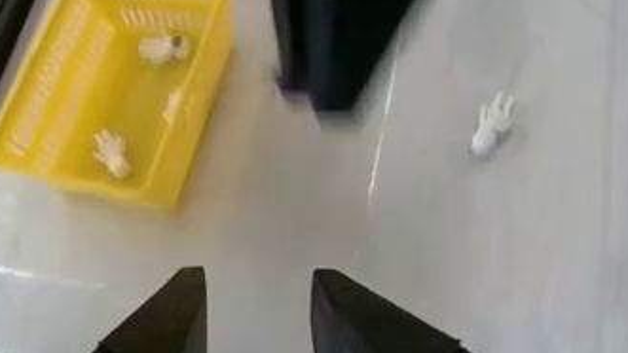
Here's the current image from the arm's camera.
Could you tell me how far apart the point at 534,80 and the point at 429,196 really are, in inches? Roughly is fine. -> Close to 3 in.
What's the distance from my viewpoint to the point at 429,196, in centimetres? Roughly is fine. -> About 34 cm.
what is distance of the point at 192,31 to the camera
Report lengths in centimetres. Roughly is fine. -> Somewhere near 40 cm.
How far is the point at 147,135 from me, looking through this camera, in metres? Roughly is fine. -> Roughly 0.37 m.
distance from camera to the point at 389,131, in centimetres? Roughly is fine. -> Looks like 36 cm.
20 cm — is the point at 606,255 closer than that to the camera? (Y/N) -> N
